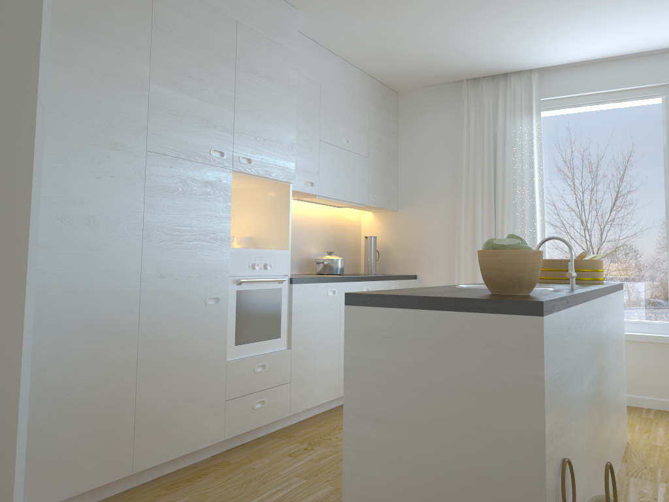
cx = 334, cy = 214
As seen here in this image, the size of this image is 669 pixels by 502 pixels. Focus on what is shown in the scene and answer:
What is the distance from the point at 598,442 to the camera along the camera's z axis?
2.36 m

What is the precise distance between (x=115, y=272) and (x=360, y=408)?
1320mm

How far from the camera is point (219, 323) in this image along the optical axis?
306 centimetres

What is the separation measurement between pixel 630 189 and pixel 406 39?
214 cm

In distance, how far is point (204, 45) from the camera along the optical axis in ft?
9.95

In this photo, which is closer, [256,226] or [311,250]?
[256,226]

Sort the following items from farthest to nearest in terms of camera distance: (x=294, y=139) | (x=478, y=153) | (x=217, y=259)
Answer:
(x=478, y=153) → (x=294, y=139) → (x=217, y=259)

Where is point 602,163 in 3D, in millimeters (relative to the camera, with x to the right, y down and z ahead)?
(2186, -413, 4712)

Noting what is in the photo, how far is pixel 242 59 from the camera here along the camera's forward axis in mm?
3296

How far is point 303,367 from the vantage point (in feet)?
12.2

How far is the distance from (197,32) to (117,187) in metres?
0.97

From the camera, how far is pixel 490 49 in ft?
14.6

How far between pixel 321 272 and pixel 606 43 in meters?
2.79

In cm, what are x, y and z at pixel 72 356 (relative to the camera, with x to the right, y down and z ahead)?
(-105, 57, 232)

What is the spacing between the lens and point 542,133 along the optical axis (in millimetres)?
4974

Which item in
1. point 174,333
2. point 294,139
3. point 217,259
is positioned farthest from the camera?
point 294,139

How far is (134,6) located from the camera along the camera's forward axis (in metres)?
2.65

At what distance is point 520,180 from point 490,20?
1.48m

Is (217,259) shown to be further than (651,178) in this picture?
No

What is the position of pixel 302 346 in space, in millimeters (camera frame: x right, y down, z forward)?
(-204, 852, 3728)

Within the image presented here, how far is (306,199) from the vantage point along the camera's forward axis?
14.9 ft

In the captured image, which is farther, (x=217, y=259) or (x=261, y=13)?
(x=261, y=13)

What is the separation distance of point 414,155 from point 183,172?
9.91 feet
